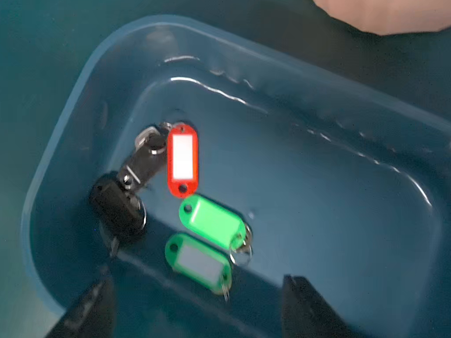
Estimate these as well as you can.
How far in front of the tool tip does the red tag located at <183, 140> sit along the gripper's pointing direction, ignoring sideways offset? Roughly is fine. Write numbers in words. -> Thirteen centimetres.
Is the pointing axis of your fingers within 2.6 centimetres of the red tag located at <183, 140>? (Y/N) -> Y.
